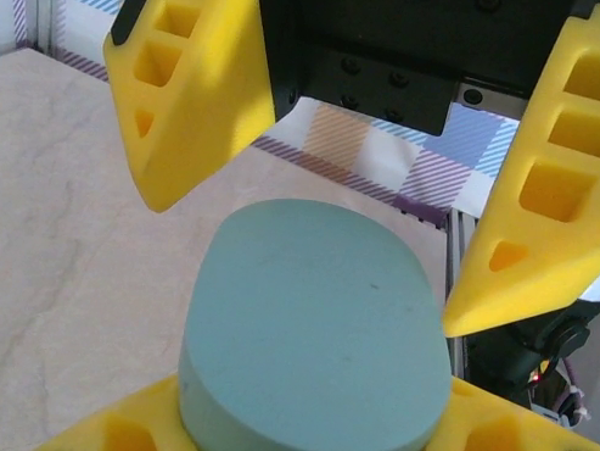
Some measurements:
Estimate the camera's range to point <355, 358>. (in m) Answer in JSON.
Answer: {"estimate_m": 0.064}
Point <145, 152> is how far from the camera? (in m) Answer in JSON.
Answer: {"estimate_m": 0.102}
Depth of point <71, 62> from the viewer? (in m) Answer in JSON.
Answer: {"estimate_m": 0.822}
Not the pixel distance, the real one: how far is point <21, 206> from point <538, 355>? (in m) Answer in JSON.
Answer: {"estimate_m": 0.540}
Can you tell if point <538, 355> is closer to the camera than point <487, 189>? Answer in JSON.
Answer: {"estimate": true}
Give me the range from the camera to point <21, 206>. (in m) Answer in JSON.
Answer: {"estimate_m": 0.489}
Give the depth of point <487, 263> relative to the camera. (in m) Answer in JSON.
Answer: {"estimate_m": 0.081}
